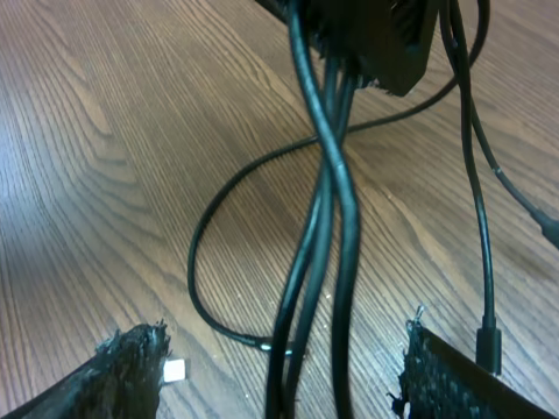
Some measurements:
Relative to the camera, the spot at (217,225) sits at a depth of 30 centimetres.
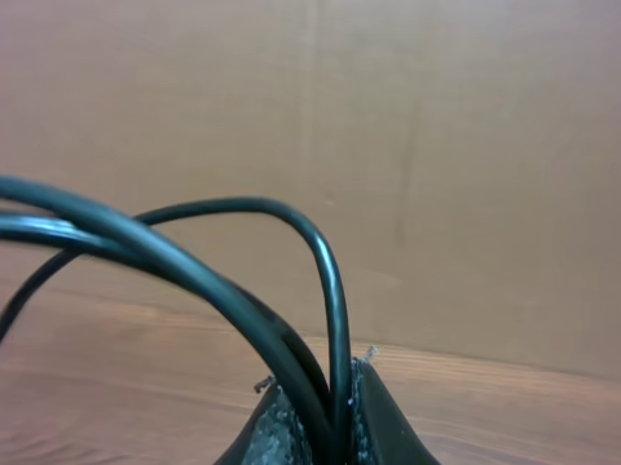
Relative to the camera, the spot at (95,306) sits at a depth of 73 centimetres.
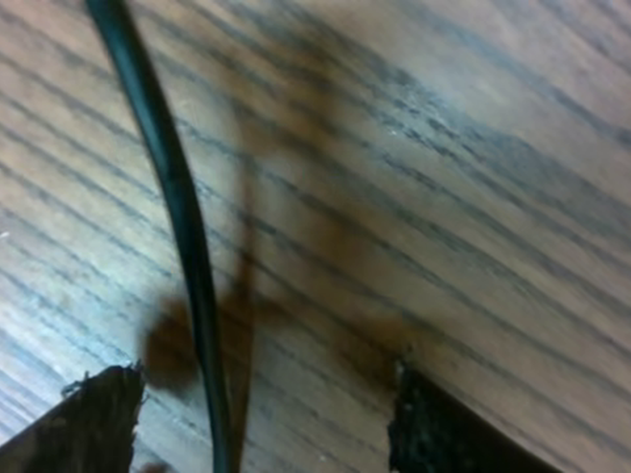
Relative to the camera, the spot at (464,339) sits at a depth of 10 centimetres.
